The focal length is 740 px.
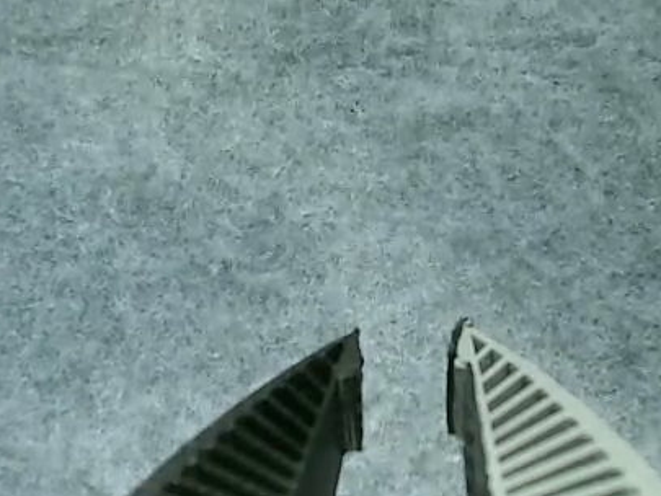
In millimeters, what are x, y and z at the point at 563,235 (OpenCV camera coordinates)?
(59, -3, 181)

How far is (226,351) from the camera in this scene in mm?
192

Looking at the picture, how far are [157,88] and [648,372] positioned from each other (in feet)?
0.482

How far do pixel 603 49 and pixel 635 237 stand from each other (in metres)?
0.049

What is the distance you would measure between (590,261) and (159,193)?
0.113 m

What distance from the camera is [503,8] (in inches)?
7.49

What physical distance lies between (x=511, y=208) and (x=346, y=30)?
0.212ft

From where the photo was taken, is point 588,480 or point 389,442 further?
point 389,442

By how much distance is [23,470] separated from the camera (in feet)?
0.647

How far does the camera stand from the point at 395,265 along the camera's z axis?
7.38 inches

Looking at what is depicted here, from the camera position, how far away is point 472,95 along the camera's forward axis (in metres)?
0.189

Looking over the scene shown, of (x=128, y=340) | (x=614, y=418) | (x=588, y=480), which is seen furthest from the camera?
(x=128, y=340)

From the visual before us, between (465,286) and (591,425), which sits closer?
(591,425)

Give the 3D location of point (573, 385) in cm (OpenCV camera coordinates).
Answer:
(6.0, 3.4, 17.7)

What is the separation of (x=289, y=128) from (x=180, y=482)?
119mm

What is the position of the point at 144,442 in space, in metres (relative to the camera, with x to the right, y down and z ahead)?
(-0.047, 0.049, 0.193)

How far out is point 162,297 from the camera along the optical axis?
19.6cm

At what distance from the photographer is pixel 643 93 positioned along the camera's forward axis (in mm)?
182

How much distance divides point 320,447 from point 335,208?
9.3cm

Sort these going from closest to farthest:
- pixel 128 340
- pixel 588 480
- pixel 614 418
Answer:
1. pixel 588 480
2. pixel 614 418
3. pixel 128 340

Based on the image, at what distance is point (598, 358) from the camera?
0.176 m

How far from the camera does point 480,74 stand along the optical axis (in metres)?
0.189

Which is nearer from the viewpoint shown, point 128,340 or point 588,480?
point 588,480
